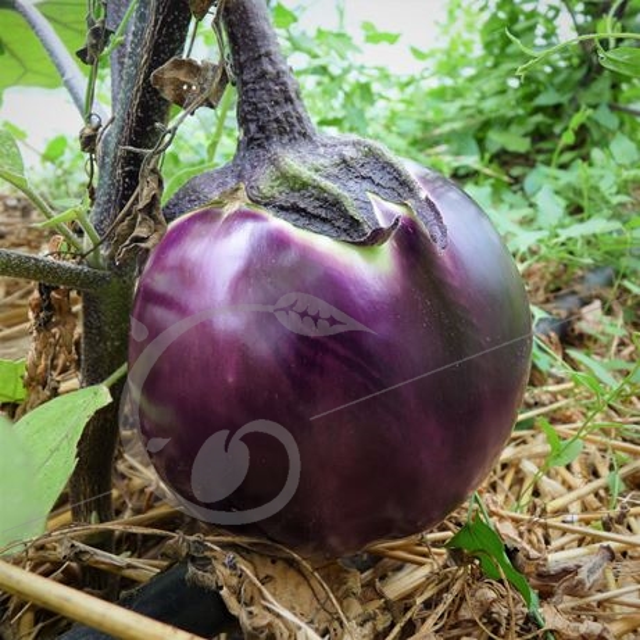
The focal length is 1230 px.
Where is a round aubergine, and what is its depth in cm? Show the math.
Location: (329, 369)
Endpoints: (132, 392), (529, 342)
Apparent size = √((529 - 132)² + (392 - 342)²) = 400 px
Real size ≈ 11.3 cm
Depth = focal length × real size / apparent size = 1230 × 11.3 / 400 = 34.7 cm
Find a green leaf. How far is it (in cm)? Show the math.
Location: (493, 557)
Endpoints: (462, 528), (537, 610)
Apparent size = √((537 - 462)² + (610 - 528)²) = 111 px
Real size ≈ 3.5 cm
Depth = focal length × real size / apparent size = 1230 × 3.5 / 111 = 38.8 cm
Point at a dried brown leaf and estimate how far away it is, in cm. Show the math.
Location: (142, 221)
Endpoints: (125, 261), (158, 172)
Apparent size = √((158 - 125)² + (261 - 172)²) = 95 px
Real size ≈ 2.9 cm
Depth = focal length × real size / apparent size = 1230 × 2.9 / 95 = 37.5 cm
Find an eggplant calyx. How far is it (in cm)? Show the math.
Location: (335, 189)
Endpoints: (238, 167), (438, 211)
Apparent size = √((438 - 238)² + (211 - 167)²) = 205 px
Real size ≈ 6.1 cm
Depth = focal length × real size / apparent size = 1230 × 6.1 / 205 = 36.6 cm
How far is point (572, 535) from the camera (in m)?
0.466
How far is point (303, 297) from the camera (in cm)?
34.2
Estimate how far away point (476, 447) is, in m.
0.362
